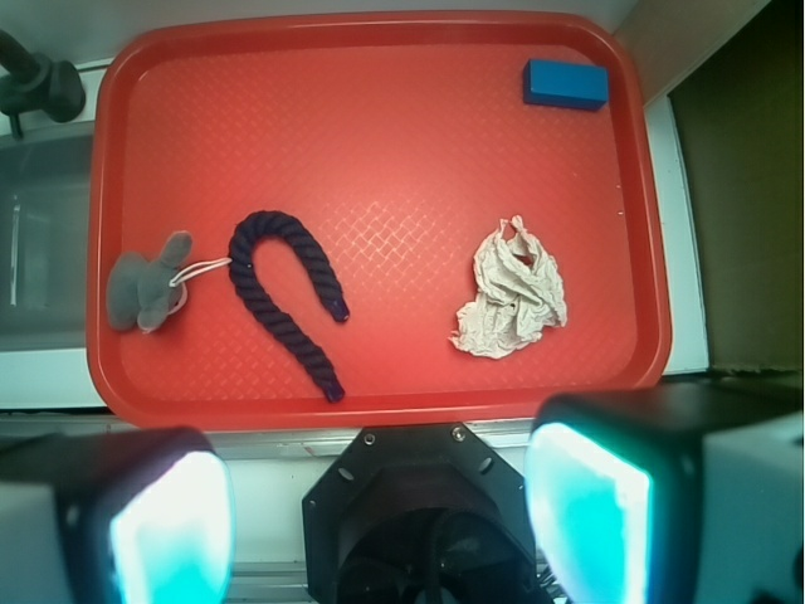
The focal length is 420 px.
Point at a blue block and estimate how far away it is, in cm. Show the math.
Location: (564, 84)
Edges: (563, 108), (568, 61)
Apparent span = sqrt((568 - 563)**2 + (108 - 61)**2) = 47 px
Real span ~ 3.7 cm
Depth = focal length * real span / apparent span = 420 * 3.7 / 47 = 33.1 cm
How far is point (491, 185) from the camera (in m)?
0.30
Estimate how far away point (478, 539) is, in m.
0.21
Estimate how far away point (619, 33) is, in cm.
31.2
